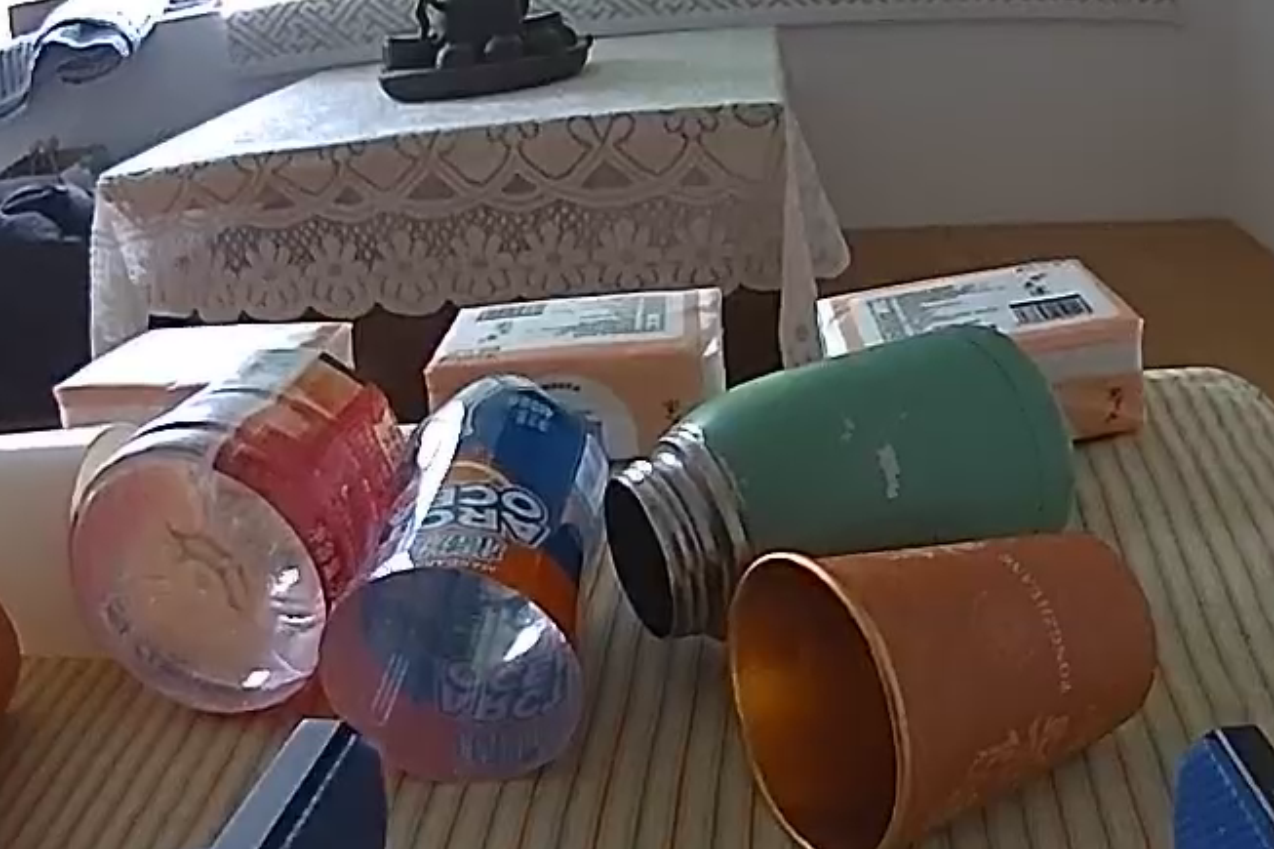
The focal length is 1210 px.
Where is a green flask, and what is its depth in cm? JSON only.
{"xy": [925, 438], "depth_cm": 32.4}
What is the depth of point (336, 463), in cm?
32.8
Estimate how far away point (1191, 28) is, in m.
1.722
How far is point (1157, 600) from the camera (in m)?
0.346
